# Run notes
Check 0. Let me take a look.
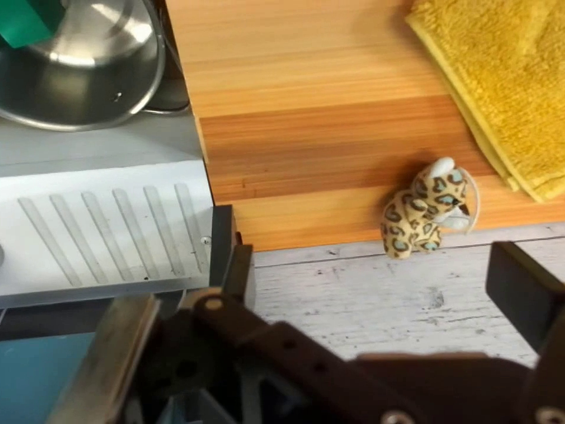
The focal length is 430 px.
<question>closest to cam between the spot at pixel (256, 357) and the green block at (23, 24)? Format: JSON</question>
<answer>{"answer": "spot at pixel (256, 357)"}</answer>
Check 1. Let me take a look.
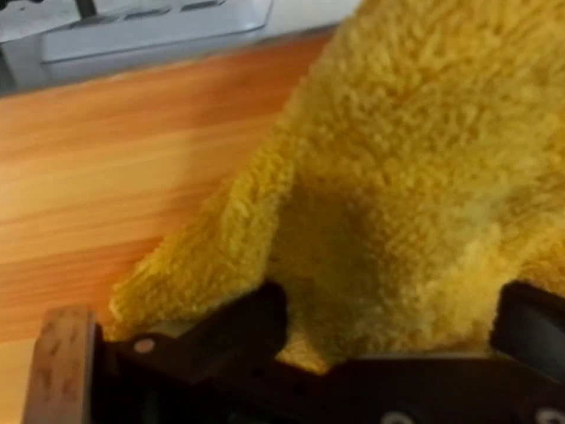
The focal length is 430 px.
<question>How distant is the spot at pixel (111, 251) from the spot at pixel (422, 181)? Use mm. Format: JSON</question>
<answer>{"answer_mm": 92}</answer>
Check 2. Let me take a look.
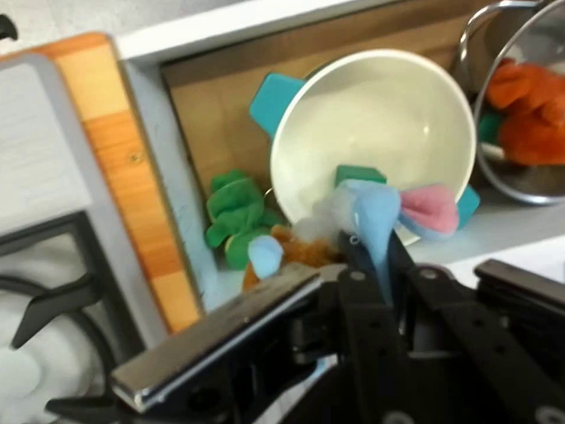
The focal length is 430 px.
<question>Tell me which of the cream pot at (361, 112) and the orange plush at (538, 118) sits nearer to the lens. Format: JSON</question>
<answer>{"answer": "orange plush"}</answer>
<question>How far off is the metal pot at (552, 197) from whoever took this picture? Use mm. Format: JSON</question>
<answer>{"answer_mm": 278}</answer>
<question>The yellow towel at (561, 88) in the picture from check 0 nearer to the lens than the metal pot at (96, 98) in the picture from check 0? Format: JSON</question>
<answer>{"answer": true}</answer>
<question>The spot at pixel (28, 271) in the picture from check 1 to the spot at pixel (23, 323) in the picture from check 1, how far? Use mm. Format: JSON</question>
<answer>{"answer_mm": 23}</answer>
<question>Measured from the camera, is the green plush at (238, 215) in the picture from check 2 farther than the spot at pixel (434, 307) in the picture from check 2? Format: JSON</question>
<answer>{"answer": true}</answer>
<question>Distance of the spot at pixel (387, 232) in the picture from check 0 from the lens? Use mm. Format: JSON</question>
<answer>{"answer_mm": 258}</answer>
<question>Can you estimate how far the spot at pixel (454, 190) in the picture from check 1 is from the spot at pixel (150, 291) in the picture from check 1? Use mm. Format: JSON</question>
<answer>{"answer_mm": 81}</answer>
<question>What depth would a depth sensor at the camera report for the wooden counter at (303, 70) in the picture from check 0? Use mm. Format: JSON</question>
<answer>{"answer_mm": 210}</answer>
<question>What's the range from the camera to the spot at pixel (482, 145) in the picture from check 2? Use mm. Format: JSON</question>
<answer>{"answer_mm": 284}</answer>
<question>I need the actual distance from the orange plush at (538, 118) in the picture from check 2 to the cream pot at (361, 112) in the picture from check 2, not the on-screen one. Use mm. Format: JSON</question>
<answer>{"answer_mm": 110}</answer>
